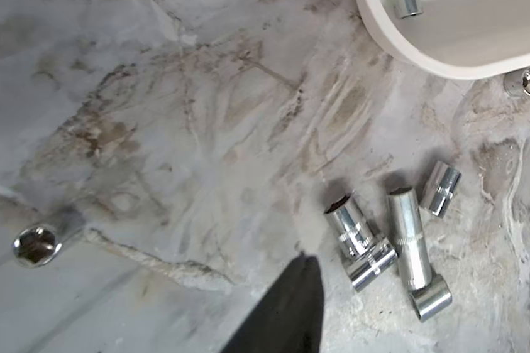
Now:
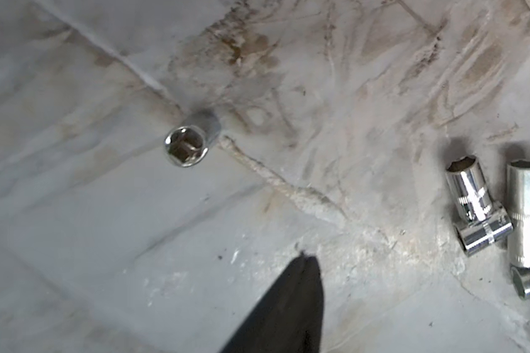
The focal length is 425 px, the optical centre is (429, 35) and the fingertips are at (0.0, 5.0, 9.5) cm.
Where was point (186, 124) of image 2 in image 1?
[39, 224]
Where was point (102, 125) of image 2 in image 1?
out of view
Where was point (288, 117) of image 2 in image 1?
[157, 196]
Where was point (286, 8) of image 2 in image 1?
[141, 92]
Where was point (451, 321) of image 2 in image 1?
out of view
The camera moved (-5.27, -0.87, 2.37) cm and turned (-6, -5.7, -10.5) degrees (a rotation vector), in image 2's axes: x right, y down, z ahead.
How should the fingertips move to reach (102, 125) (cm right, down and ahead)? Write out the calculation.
Same point in image 1: out of view, so can't triangulate
Depth by eye ≈ 17.5 cm
Right of the camera ≈ -13.5 cm
Down from the camera ≈ 3.4 cm
Offset = (right, down, depth) − fingertips = (-13.5, 3.4, 17.5) − (0.0, 5.0, 9.5) = (-13.5, -1.6, 8.0) cm
If I closed now, would that point be between the fingertips? no
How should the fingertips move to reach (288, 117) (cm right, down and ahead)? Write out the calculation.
Same point in image 1: (157, 196)
Lens distortion: small
Without the rotation = (157, 196) rotated by (6, 5.7, 10.5) degrees = (201, 96)
Shift in x = 201 − 288 = -87 px
Pixels from centre = 201 − 429 = -228 px
Depth = (focal length × move right − pixels from centre × move ahead) ÷ shift = (425 × (-5.27) − (-228) × 2.37) ÷ (-87) = (-2239.75 − (-540.36)) ÷ (-87) = -1699.39 ÷ (-87) = 19.5 cm
Right of the camera ≈ -6.4 cm
Down from the camera ≈ 3.5 cm
Offset = (right, down, depth) − fingertips = (-6.4, 3.5, 19.5) − (0.0, 5.0, 9.5) = (-6.4, -1.5, 10.0) cm
If I closed now, would that point be between the fingertips? no
